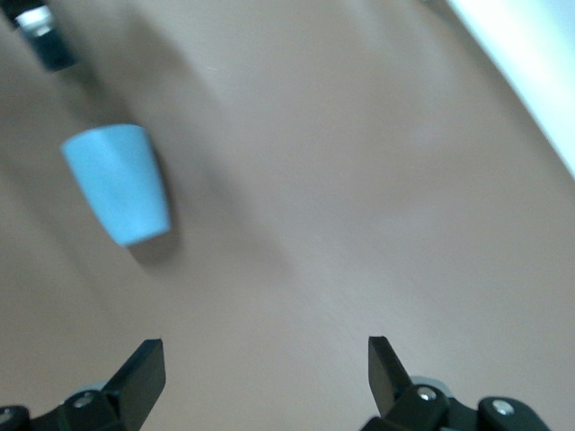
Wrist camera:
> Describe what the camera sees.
The camera looks down at a plain, greyish-beige surface with a light blue tapered object on the left. Two black gripper fingers reach in from the bottom edge, and part of a dark object shows in the top left corner. A bright, pale area cuts across the top right corner.
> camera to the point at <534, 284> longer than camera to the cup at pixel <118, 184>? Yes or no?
Yes.
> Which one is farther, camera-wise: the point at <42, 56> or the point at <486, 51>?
The point at <486, 51>.
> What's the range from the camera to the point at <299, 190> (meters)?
Approx. 0.393 metres.
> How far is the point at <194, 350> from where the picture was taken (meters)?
Approx. 0.377 metres.
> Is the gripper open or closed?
The gripper is open, with its two fingers spread apart.
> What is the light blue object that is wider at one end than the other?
It looks like a cup.
